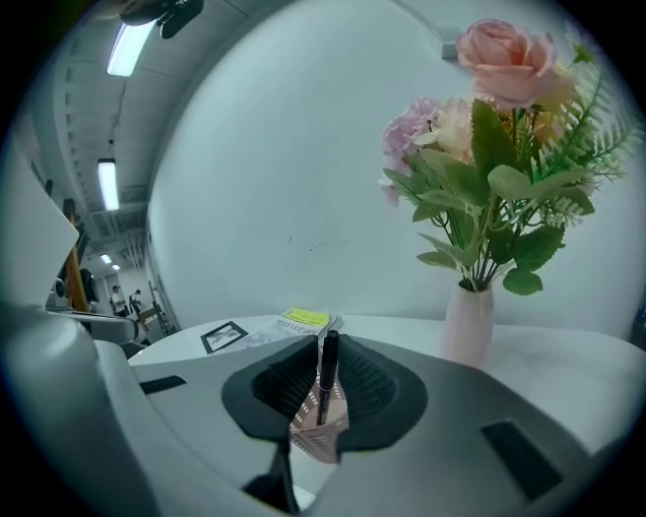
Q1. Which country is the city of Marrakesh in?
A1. Morocco

Q2. In this picture, how far from the camera is the spot at 360,169 (metres)?
A2. From where the picture was taken, the spot at 360,169 is about 0.289m away.

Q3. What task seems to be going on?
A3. Handling a marker at a pen holder

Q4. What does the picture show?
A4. A gripper's wide-angle view of a white table with a black marker, a pink mesh holder, a vase of flowers and some printed items against a pale wall.

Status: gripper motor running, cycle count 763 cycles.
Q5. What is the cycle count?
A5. The cycle count is 763 cycles.

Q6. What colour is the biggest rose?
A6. Pink

